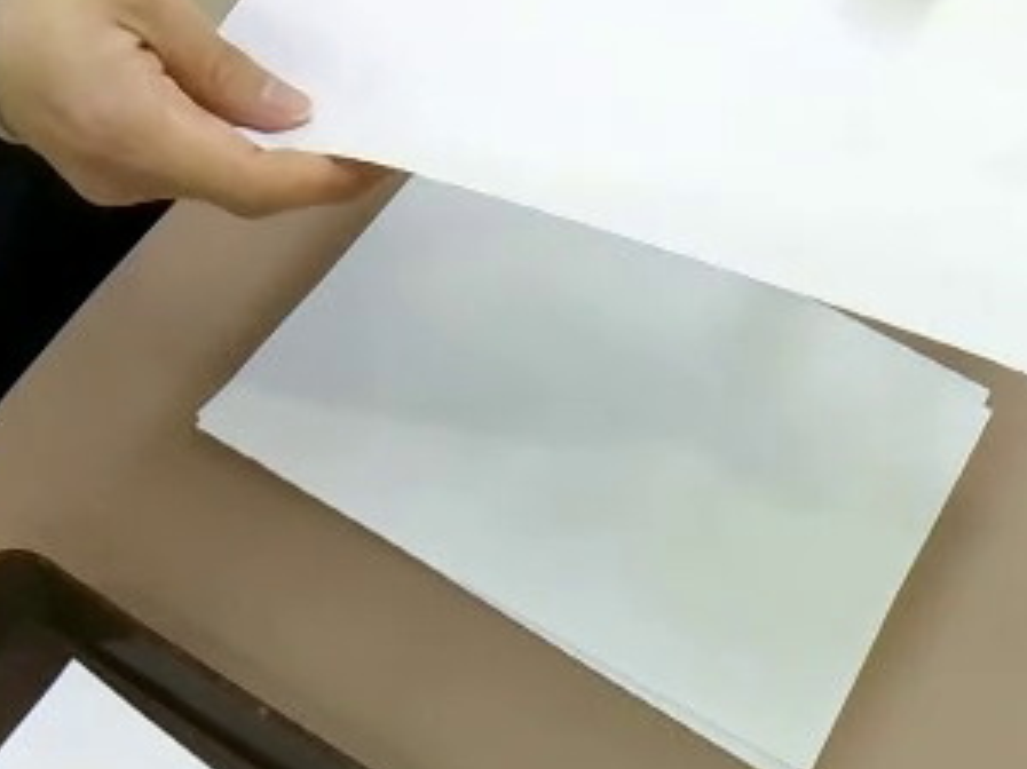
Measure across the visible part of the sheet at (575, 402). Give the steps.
Physical size ≈ 29.1 cm
Edges: (342, 264), (895, 592)
Apparent size = √((895 − 342)² + (592 − 264)²) = 643 px
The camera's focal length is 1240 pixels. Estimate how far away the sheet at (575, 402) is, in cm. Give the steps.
Depth = focal length × physical size ÷ apparent size = 1240 × 29.1 ÷ 643 = 56.1 cm
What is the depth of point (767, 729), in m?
0.489
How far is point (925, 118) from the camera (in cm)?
38.5
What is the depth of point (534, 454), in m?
0.529
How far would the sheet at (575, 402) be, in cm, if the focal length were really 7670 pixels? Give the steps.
Depth = focal length × physical size ÷ apparent size = 7670 × 29.1 ÷ 643 = 347.1 cm
